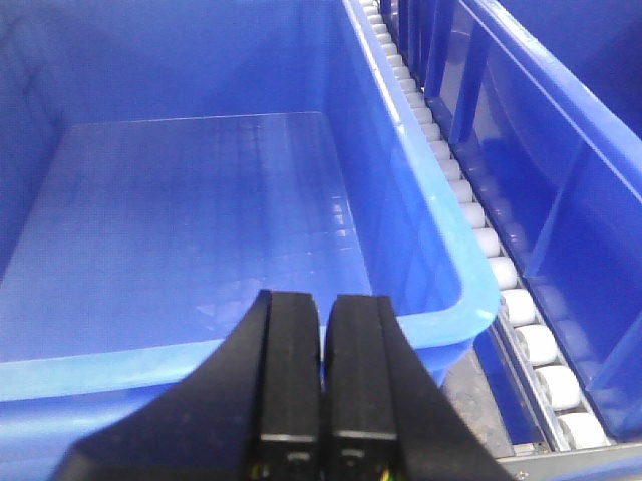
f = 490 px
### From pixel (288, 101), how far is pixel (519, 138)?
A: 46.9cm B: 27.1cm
B

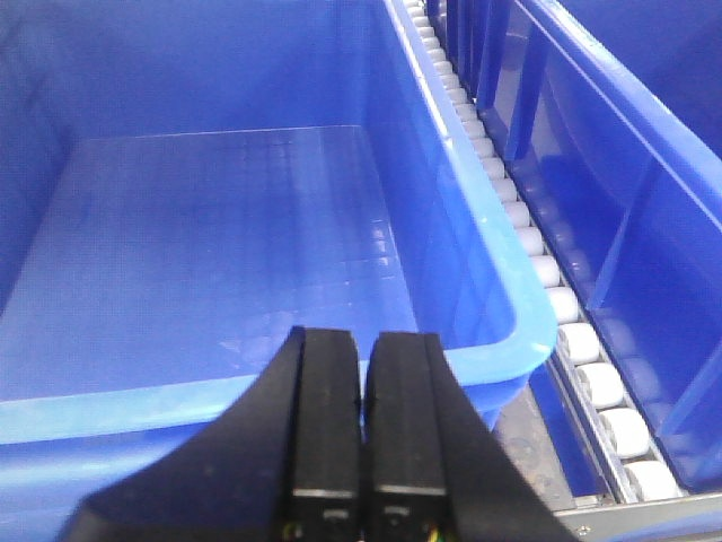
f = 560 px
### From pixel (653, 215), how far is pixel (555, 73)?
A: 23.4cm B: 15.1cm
B

